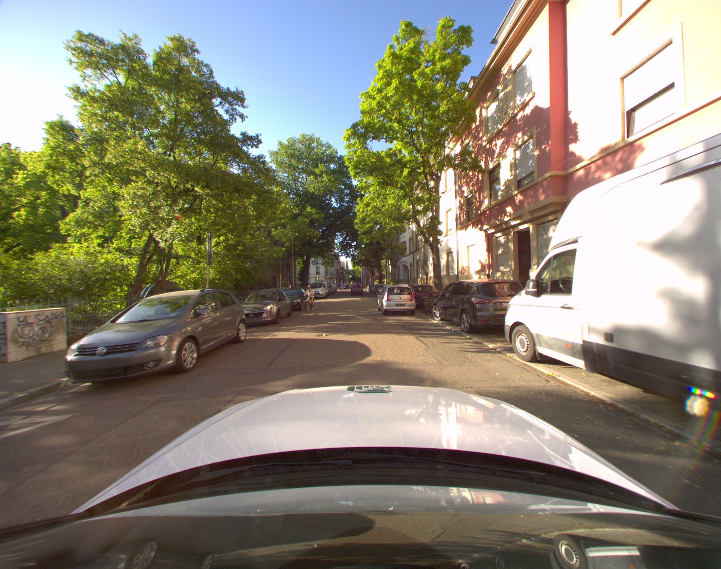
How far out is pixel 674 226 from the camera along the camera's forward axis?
2.69m

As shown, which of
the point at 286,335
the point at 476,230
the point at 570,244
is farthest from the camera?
the point at 476,230

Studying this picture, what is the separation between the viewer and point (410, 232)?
33.3 metres

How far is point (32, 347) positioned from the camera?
601 centimetres

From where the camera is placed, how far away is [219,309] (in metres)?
6.62

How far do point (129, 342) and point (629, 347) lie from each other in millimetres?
7077

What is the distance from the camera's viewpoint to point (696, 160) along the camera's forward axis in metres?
2.50

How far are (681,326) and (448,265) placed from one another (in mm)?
18539

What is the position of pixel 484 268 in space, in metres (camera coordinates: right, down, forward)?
(6.62, -0.78, 15.06)

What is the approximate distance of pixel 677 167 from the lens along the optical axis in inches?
105

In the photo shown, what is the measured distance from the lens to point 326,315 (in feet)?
44.5

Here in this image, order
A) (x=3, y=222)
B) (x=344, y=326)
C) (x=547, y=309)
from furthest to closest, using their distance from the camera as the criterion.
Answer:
(x=3, y=222) → (x=344, y=326) → (x=547, y=309)

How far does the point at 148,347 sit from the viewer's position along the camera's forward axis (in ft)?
14.8

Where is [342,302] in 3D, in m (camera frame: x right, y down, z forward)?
(-1.89, 1.61, 21.79)

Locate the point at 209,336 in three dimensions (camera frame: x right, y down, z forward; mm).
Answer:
(-3397, 1162, 5886)

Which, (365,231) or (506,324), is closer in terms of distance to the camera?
(506,324)

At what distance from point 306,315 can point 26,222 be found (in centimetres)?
2519

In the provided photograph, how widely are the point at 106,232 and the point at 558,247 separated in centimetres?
1653

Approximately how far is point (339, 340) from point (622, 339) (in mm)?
5696

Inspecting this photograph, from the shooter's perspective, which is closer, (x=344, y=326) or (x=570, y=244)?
(x=570, y=244)

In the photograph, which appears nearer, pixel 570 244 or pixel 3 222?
pixel 570 244

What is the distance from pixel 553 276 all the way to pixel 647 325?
1.59m

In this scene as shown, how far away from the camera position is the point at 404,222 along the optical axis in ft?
49.6
